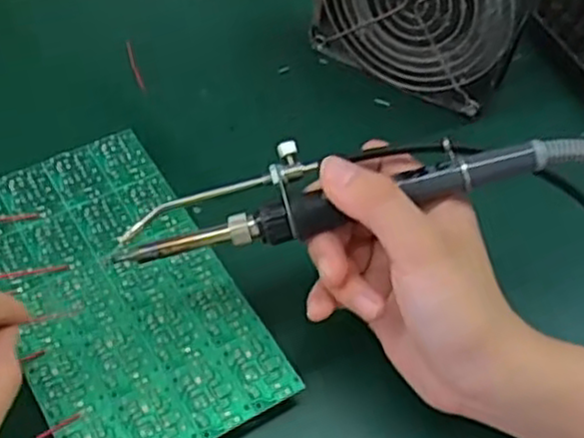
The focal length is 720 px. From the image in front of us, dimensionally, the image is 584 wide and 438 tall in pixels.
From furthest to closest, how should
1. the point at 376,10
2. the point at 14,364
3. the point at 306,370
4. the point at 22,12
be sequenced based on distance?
the point at 22,12
the point at 376,10
the point at 306,370
the point at 14,364

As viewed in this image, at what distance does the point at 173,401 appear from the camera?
305mm

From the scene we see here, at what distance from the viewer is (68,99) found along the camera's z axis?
0.475 meters

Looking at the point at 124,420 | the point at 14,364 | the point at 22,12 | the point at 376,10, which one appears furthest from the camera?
the point at 22,12

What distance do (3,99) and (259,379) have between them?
0.897ft

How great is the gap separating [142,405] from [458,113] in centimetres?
26.3

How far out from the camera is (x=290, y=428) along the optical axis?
1.054 ft

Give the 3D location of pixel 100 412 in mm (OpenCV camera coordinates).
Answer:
(-81, 81, 298)

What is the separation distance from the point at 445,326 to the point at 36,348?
17.6 cm

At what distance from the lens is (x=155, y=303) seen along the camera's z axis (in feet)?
1.092

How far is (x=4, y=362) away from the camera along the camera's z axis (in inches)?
10.38

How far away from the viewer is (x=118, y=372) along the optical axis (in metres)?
0.310

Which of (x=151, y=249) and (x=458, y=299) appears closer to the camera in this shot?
(x=458, y=299)

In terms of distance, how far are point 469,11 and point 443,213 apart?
0.150m

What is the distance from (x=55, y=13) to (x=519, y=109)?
319 mm

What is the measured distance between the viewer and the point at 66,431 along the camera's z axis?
0.956 ft

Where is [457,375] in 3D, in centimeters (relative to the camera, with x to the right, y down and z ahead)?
(6.6, 6.2, 28.8)

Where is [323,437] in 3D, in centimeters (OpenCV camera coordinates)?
(1.4, 9.8, 32.0)

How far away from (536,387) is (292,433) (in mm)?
107

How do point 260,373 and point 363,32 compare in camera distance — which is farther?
point 363,32

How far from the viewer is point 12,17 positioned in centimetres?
48.4

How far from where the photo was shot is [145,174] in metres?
0.377

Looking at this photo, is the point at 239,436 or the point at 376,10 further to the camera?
the point at 376,10
